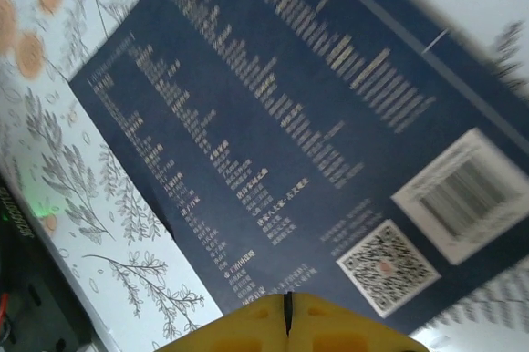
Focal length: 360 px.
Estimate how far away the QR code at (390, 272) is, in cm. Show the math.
Actual span ≈ 2.5 cm
Opposite edges: (363, 239), (411, 297)
Apparent span = √((411 − 363)² + (297 − 239)²) = 75 px
Depth = focal length × actual span ÷ apparent span = 360 × 2.5 ÷ 75 = 12.0 cm
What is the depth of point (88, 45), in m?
0.196
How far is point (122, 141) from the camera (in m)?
0.175
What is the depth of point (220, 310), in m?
0.155
